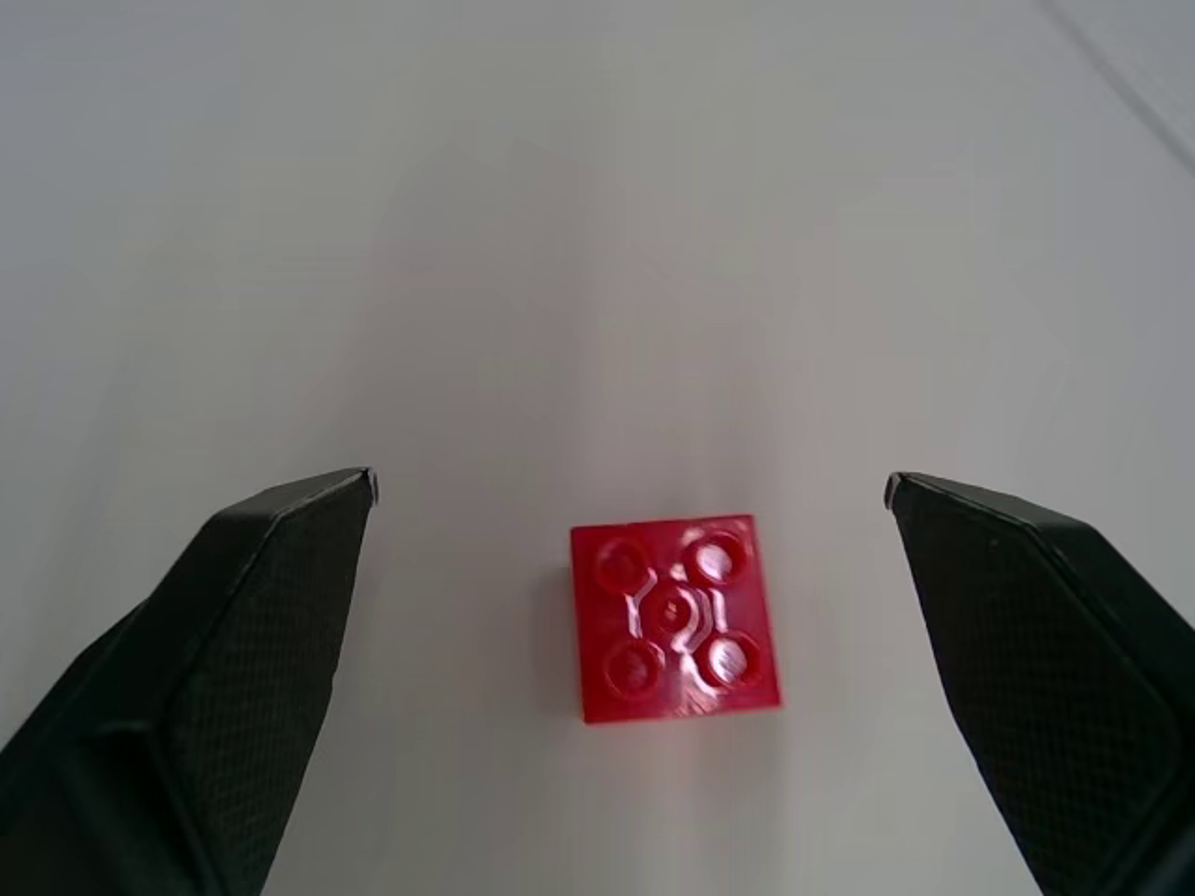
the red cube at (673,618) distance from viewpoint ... 11.8cm
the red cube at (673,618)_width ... 3.1cm
